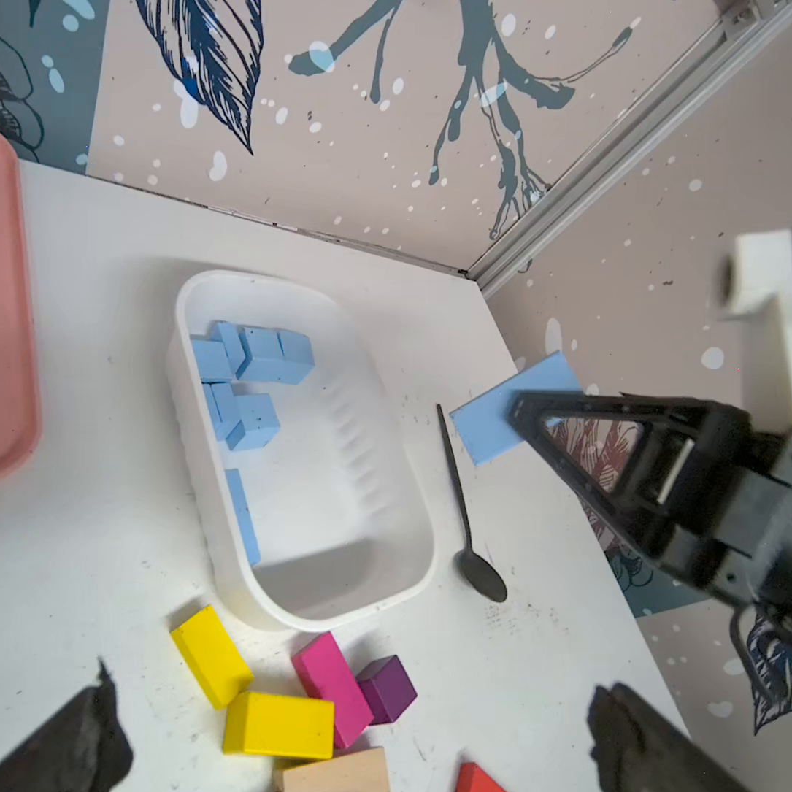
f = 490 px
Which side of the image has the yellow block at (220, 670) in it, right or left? Left.
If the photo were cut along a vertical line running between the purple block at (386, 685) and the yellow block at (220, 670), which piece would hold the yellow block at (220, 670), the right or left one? Left.
